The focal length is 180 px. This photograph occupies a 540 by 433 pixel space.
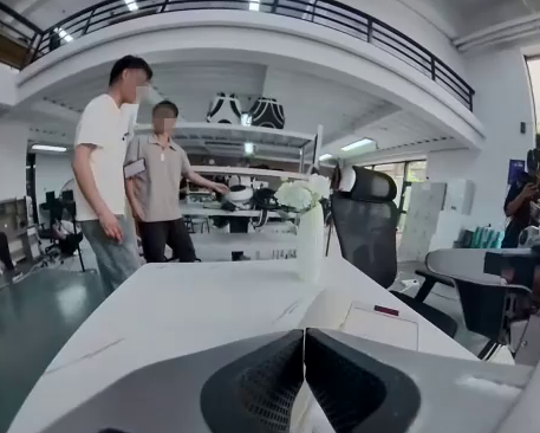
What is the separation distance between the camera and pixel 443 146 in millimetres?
2508

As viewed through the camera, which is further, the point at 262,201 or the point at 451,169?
the point at 451,169

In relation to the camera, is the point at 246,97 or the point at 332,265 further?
the point at 246,97

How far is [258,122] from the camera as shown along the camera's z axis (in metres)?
1.746

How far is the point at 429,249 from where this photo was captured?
2565mm

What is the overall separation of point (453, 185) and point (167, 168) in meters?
4.099

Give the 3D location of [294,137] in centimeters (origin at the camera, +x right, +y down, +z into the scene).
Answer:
(23.8, -82.6, 180.6)

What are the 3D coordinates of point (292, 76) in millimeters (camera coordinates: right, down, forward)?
(224, -1881, 2106)

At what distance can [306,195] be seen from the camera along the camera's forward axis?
1.233ft

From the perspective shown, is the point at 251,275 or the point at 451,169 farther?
the point at 451,169

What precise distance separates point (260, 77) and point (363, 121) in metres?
1.915

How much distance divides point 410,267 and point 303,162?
257.9cm

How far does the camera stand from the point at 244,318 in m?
0.309

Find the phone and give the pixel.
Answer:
(386,310)

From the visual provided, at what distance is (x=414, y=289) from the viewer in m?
1.583

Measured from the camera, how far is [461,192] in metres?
2.046

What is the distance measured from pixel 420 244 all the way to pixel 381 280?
10.509 feet

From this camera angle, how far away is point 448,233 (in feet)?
7.238
